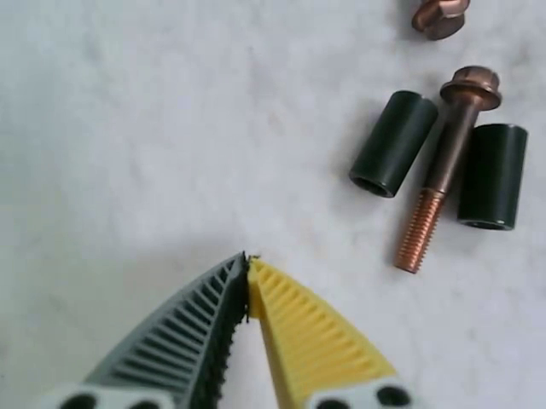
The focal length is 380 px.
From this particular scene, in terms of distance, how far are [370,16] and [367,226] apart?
8.1cm

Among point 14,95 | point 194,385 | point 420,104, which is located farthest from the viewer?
point 14,95

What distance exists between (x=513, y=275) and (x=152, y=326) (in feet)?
0.389

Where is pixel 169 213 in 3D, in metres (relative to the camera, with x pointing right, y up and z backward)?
(-0.039, -0.003, -0.142)

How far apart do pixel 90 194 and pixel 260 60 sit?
0.082m

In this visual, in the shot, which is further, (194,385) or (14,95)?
(14,95)

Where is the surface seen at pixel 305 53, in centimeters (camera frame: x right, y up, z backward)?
(1.2, 5.8, -14.8)

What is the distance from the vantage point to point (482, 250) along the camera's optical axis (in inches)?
5.31

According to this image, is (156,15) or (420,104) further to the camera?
(156,15)

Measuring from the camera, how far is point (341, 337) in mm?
93

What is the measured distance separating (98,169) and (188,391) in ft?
0.321

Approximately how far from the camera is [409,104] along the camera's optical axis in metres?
0.130

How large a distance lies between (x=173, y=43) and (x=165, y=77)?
1.4cm

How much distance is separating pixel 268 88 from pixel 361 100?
3.5cm

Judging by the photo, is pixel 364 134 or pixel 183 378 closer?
pixel 183 378

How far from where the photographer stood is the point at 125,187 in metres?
0.144

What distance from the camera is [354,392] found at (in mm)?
77

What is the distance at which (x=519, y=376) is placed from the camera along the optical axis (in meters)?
0.129

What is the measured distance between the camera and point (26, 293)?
0.461 ft

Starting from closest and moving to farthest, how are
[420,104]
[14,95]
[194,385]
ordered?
[194,385] < [420,104] < [14,95]

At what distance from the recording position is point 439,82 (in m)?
0.144

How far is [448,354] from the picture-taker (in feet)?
0.429

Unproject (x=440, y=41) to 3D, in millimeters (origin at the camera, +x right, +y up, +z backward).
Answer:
(63, 62, -146)
